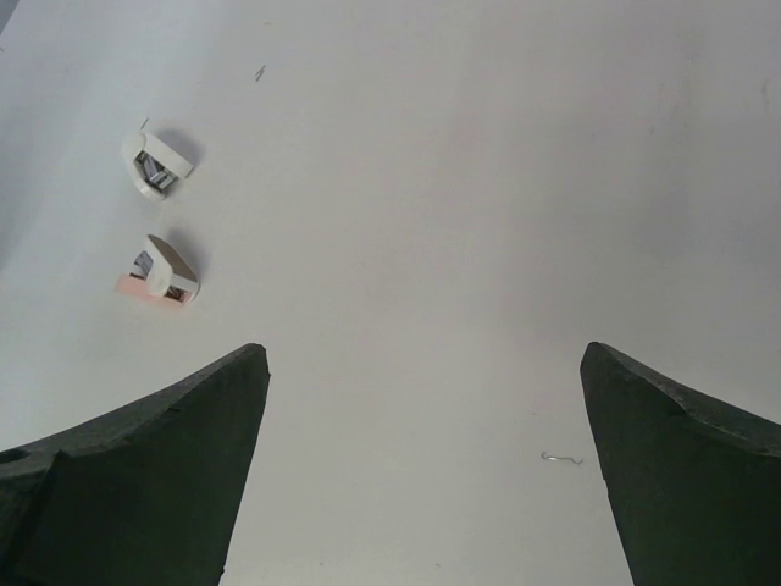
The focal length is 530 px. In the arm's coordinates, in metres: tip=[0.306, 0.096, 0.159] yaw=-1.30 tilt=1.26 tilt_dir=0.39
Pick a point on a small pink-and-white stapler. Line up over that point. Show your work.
Small pink-and-white stapler: at (159, 275)
Spot straight below the gripper: (529, 414)
Gap right in the image ≈ -0.259 m
Gap up in the image ≈ 0.109 m
Image right, in the arm's axes = (cos(yaw), sin(yaw)) = (cos(-1.30), sin(-1.30)) = (0.267, -0.964)
Image up, in the arm's axes = (-sin(yaw), cos(yaw)) = (0.964, 0.267)
Move = gap right × image right + gap up × image up = -0.259 × (0.267, -0.964) + 0.109 × (0.964, 0.267) = (0.036, 0.279) m
Goal = tip + move = (0.306, 0.096) + (0.036, 0.279) = (0.342, 0.375) m
Distance to move = √(0.036² + 0.279²) = 0.281 m
Lined up before the move (within 0.02 m)? 0.281 ≥ 0.02, so no
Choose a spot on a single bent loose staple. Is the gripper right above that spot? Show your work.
Single bent loose staple: at (560, 458)
Spot straight below the gripper: (529, 414)
Gap right in the image ≈ 0.015 m
Gap up in the image ≈ -0.023 m
Image right, in the arm's axes = (cos(yaw), sin(yaw)) = (cos(-1.30), sin(-1.30)) = (0.267, -0.964)
Image up, in the arm's axes = (-sin(yaw), cos(yaw)) = (0.964, 0.267)
Move = gap right × image right + gap up × image up = 0.015 × (0.267, -0.964) + (-0.023) × (0.964, 0.267) = (-0.018, -0.021) m
Goal = tip + move = (0.306, 0.096) + (-0.018, -0.021) = (0.288, 0.075) m
Distance to move = √((-0.018)² + (-0.021)²) = 0.028 m
Lined up (within 0.02 m)? 0.028 ≥ 0.02, so no
